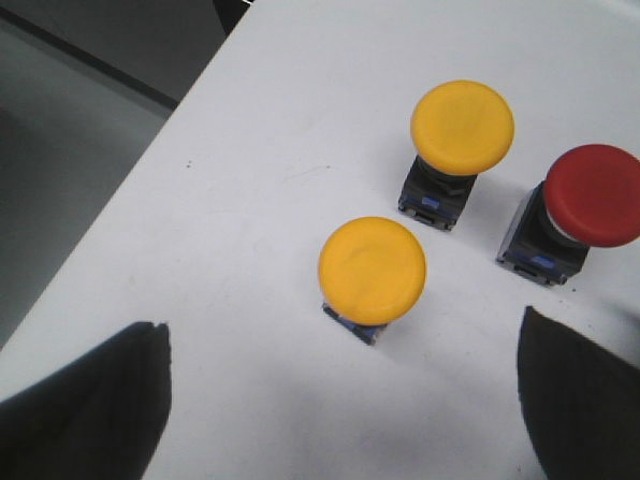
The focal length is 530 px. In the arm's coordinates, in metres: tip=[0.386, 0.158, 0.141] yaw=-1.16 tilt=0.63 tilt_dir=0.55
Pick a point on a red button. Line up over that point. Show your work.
Red button: at (599, 192)
Going straight down, the gripper lands at: (361, 383)
Gap right in the picture ≈ 0.085 m
Gap up in the picture ≈ 0.068 m
Picture right, in the arm's axes = (cos(yaw), sin(yaw)) = (cos(-1.16), sin(-1.16)) = (0.399, -0.917)
Picture up, in the arm's axes = (-sin(yaw), cos(yaw)) = (0.917, 0.399)
Move = gap right * picture right + gap up * picture up = 0.085 * (0.399, -0.917) + 0.068 * (0.917, 0.399) = (0.096, -0.051) m
Goal = tip + move = (0.386, 0.158) + (0.096, -0.051) = (0.482, 0.107) m
Length of the move = sqrt(0.096^2 + (-0.051)^2) = 0.109 m
Lined up to begin with (within 0.02 m)? 0.109 >= 0.02, so no
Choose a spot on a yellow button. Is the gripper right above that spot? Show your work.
Yellow button: at (373, 271)
Going straight down, the gripper lands at: (361, 383)
Gap right in the picture ≈ 0.006 m
Gap up in the picture ≈ 0.038 m
Picture right, in the arm's axes = (cos(yaw), sin(yaw)) = (cos(-1.16), sin(-1.16)) = (0.399, -0.917)
Picture up, in the arm's axes = (-sin(yaw), cos(yaw)) = (0.917, 0.399)
Move = gap right * picture right + gap up * picture up = 0.006 * (0.399, -0.917) + 0.038 * (0.917, 0.399) = (0.037, 0.010) m
Goal = tip + move = (0.386, 0.158) + (0.037, 0.010) = (0.423, 0.168) m
Length of the move = sqrt(0.037^2 + 0.010^2) = 0.038 m
Lined up (within 0.02 m)? 0.038 >= 0.02, so no
